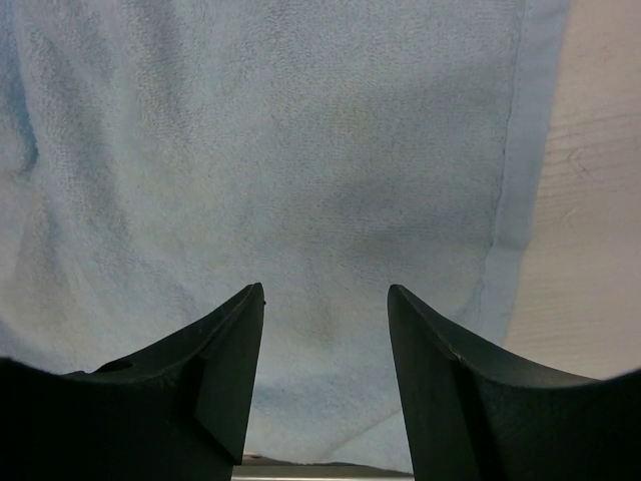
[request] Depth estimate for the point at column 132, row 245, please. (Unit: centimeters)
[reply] 22.0 centimeters
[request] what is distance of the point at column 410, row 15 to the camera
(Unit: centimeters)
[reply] 14.5 centimeters
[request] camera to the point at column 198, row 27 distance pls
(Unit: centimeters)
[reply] 16.3 centimeters
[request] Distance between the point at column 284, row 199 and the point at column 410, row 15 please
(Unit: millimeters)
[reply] 92 millimeters
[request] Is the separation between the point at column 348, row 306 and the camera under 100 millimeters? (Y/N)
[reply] N
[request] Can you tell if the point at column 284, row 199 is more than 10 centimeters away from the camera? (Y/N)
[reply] Y
